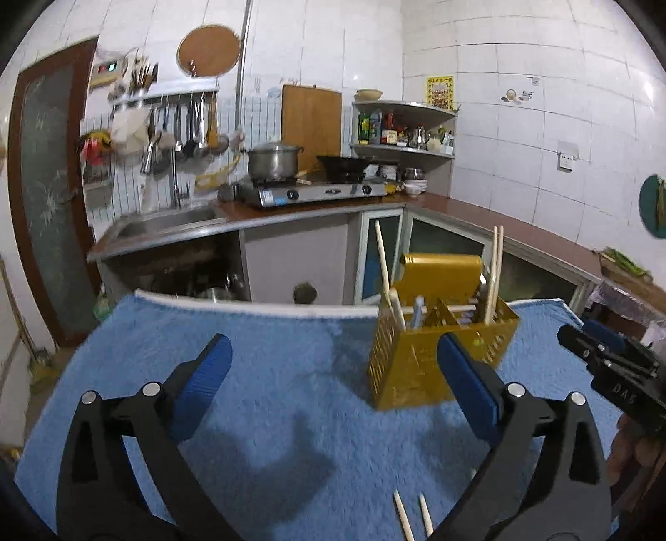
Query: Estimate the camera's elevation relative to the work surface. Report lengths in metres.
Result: 0.267 metres
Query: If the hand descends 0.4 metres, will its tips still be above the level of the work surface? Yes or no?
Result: no
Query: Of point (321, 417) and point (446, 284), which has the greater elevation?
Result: point (446, 284)
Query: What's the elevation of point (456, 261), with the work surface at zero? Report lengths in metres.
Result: 0.157 metres
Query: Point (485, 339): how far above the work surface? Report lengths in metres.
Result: 0.107 metres
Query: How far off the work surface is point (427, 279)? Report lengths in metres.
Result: 0.136 metres
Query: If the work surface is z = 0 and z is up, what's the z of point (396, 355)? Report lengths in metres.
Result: 0.098 metres
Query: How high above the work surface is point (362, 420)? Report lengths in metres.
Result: 0.000 metres
